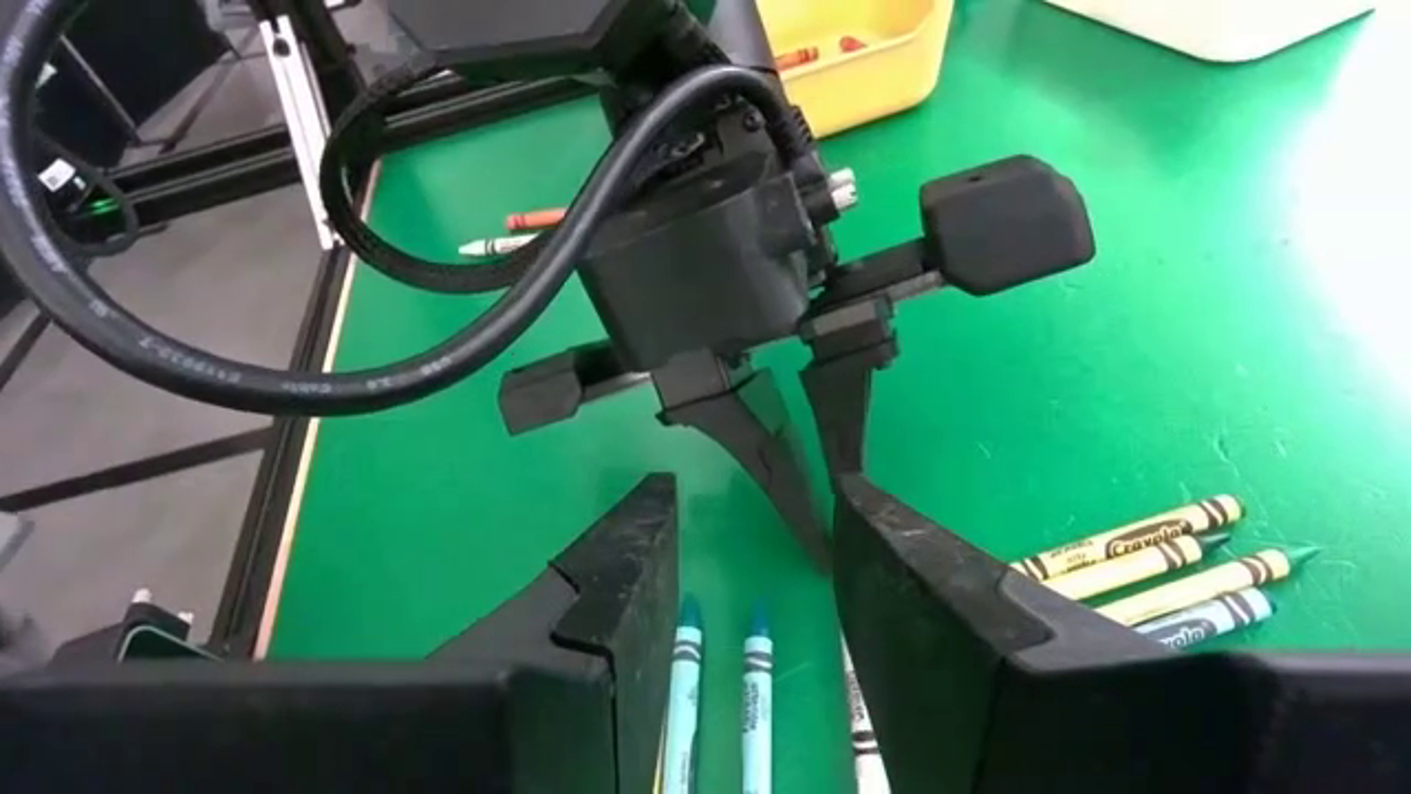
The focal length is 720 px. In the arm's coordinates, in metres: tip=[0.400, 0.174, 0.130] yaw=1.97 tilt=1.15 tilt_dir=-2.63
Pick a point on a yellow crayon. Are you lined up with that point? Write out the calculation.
Yellow crayon: pixel (1218, 510)
Spot straight below the gripper: (850, 772)
Error right in the image: about 0.125 m
Error up in the image: about 0.067 m
Image right, in the arm's axes = (cos(yaw), sin(yaw)) = (cos(1.97), sin(1.97)) = (-0.389, 0.921)
Image up, in the arm's axes = (-sin(yaw), cos(yaw)) = (-0.921, -0.389)
Move = error right * image right + error up * image up = 0.125 * (-0.389, 0.921) + 0.067 * (-0.921, -0.389) = (-0.110, 0.089) m
New position = tip + move = (0.400, 0.174) + (-0.110, 0.089) = (0.290, 0.263) m
Length of the move = sqrt((-0.110)^2 + 0.089^2) = 0.141 m
Lined up (within 0.02 m)? 0.141 >= 0.02, so no
